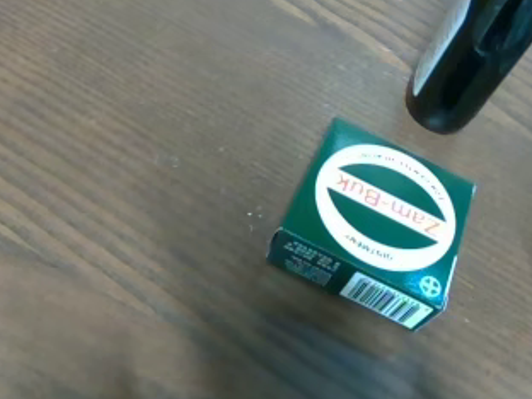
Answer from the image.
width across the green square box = 6.3 centimeters.
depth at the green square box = 19.8 centimeters.
